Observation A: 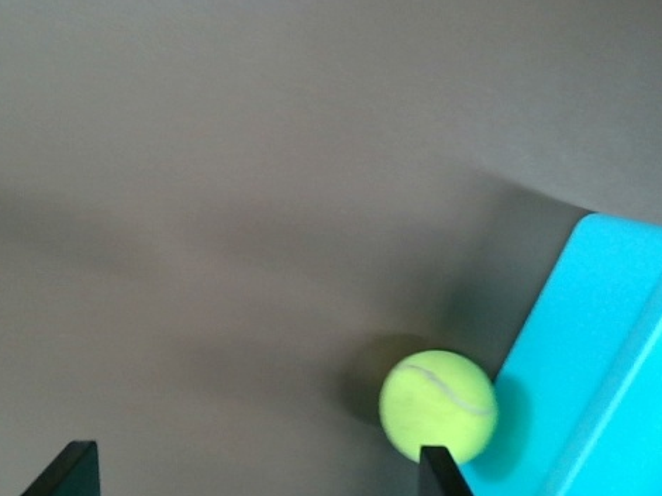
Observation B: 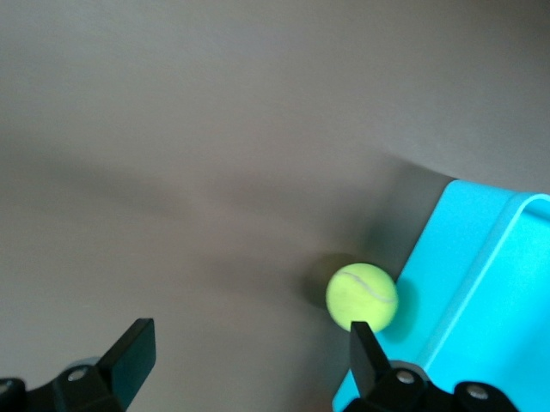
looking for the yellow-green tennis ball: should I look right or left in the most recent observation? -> right
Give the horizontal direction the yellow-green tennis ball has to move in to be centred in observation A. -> left
